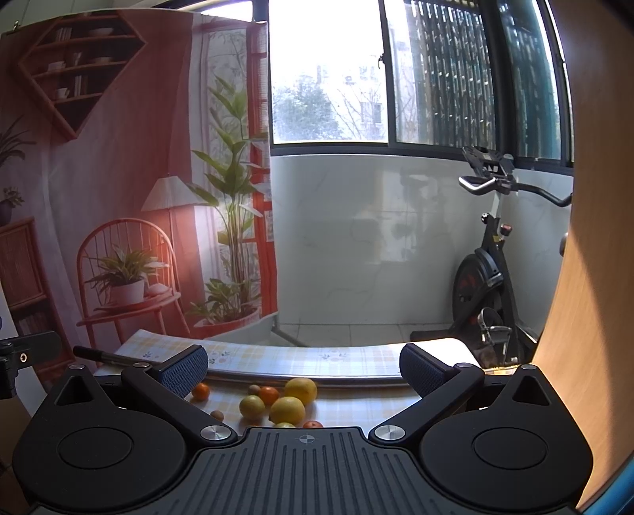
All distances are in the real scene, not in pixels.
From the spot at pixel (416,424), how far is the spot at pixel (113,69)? 125.7 centimetres
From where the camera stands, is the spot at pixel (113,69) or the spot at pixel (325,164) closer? the spot at pixel (113,69)
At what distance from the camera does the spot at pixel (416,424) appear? 6.1 centimetres
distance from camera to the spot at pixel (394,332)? 166.2 centimetres
